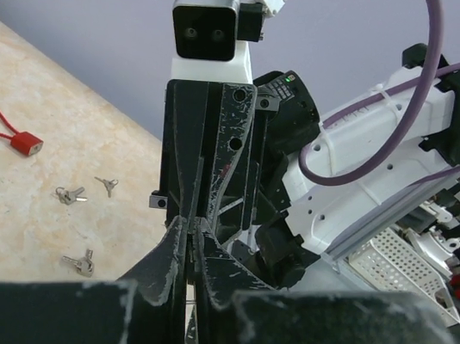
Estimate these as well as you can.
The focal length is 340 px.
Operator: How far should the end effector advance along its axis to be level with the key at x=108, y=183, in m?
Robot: 0.270 m in the pointing direction.
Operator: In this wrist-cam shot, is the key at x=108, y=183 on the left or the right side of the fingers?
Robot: Confirmed: left.
